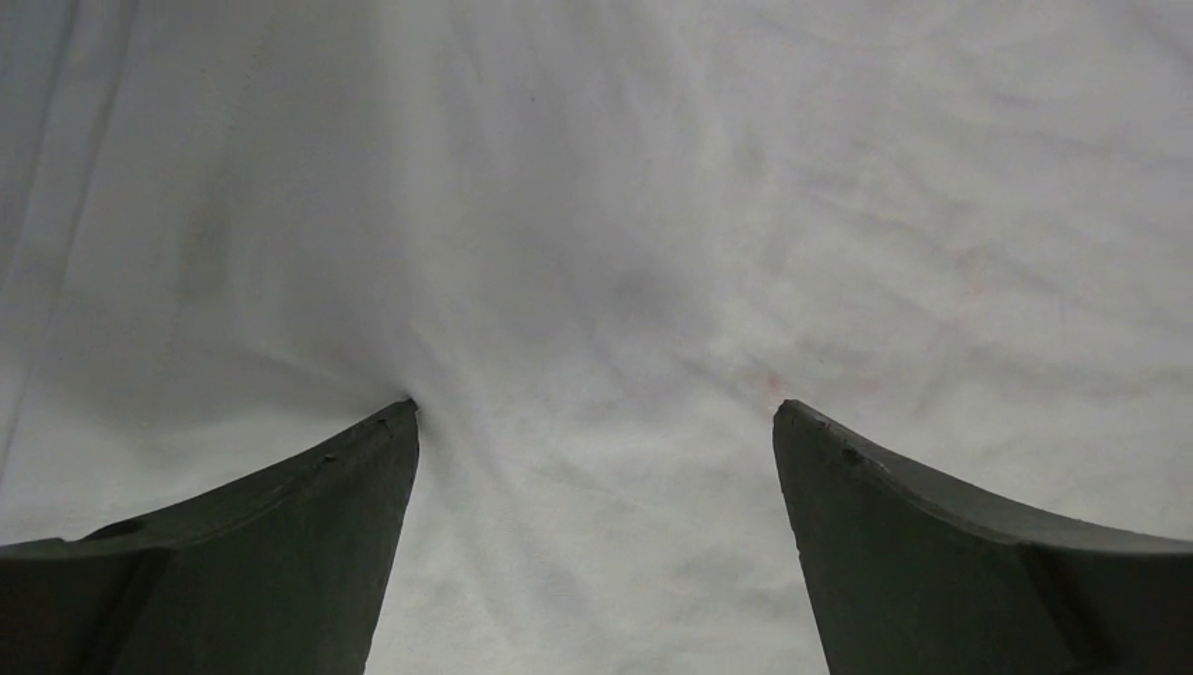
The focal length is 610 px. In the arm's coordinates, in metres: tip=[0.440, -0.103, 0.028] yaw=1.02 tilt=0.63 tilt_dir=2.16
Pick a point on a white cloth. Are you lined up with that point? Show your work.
White cloth: at (605, 253)
Going straight down, the gripper lands at: (574, 387)
Gap right in the picture ≈ 0.009 m
Gap up in the picture ≈ 0.036 m
Picture right, in the arm's axes = (cos(yaw), sin(yaw)) = (cos(1.02), sin(1.02)) = (0.523, 0.852)
Picture up, in the arm's axes = (-sin(yaw), cos(yaw)) = (-0.852, 0.523)
Move = gap right × picture right + gap up × picture up = 0.009 × (0.523, 0.852) + 0.036 × (-0.852, 0.523) = (-0.026, 0.026) m
Target = tip + move = (0.440, -0.103) + (-0.026, 0.026) = (0.414, -0.077) m
Length of the move = √((-0.026)² + 0.026²) = 0.037 m
Lined up (within 0.02 m)? 0.037 ≥ 0.02, so no
